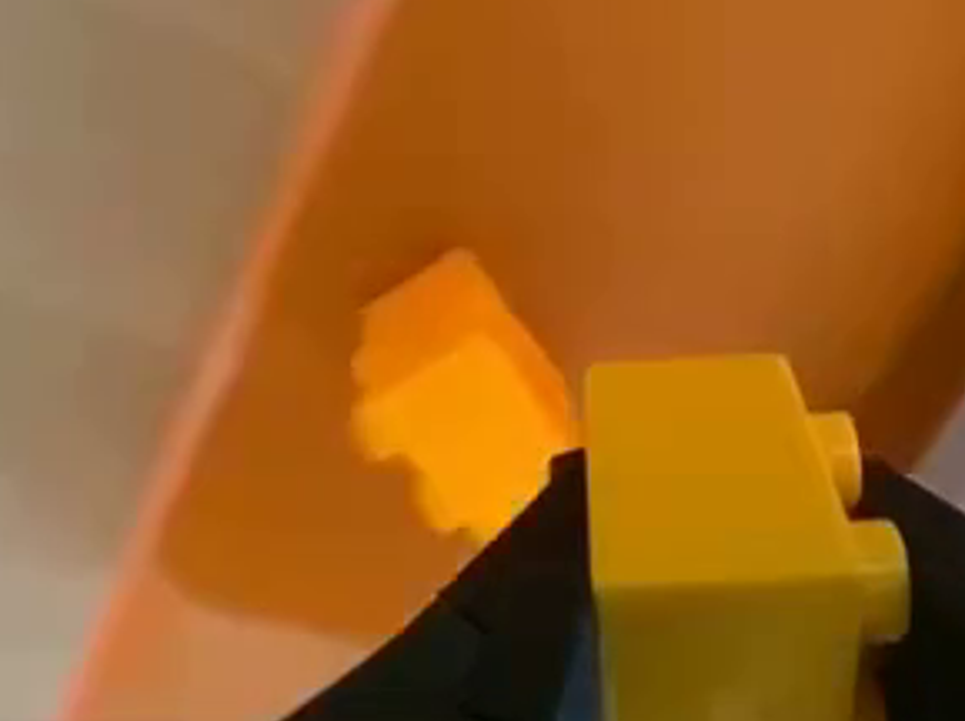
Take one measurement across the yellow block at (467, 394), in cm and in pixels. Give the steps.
Physical size ~ 3.0 cm
Edge pixels: (378, 460), (537, 343)
Size in the image = sqrt((537 - 378)**2 + (460 - 343)**2) = 197 px
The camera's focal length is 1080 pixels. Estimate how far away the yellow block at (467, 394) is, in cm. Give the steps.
Depth = focal length * physical size / size in the image = 1080 * 3.0 / 197 = 16.4 cm
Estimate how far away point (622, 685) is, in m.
0.077
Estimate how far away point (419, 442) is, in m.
0.162
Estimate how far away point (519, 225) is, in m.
0.179
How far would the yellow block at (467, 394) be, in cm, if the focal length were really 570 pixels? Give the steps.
Depth = focal length * physical size / size in the image = 570 * 3.0 / 197 = 8.7 cm
